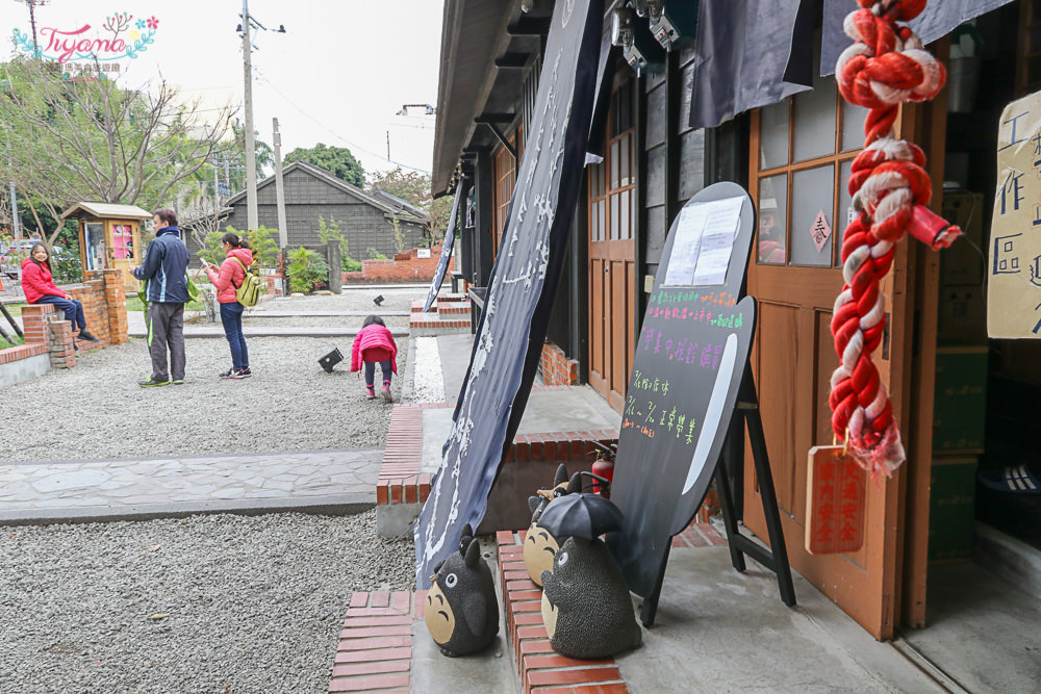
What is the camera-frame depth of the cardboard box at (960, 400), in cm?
265.8
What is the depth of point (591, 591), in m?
2.014
